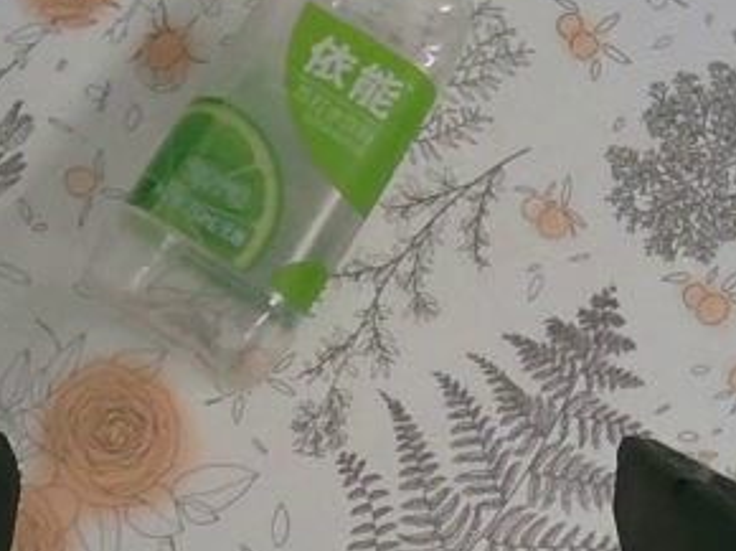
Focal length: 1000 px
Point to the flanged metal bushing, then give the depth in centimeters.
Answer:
There isn't a flanged metal bushing in this view.
How far is the spot at pixel (x=427, y=16) away from the spot at pixel (x=148, y=458) in centimeters? Tell me briefly.
Answer:
16.7 cm
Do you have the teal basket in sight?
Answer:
No.
Do you have the green-and-white label in sight?
Answer:
Yes.
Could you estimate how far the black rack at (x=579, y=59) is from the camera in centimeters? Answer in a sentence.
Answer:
I can't find the black rack in this picture.
How long would a straight line from the spot at pixel (x=478, y=135) to the spot at pixel (x=92, y=336) be in centimeters? Answer in a sentence.
Answer:
I get 13.8 cm.
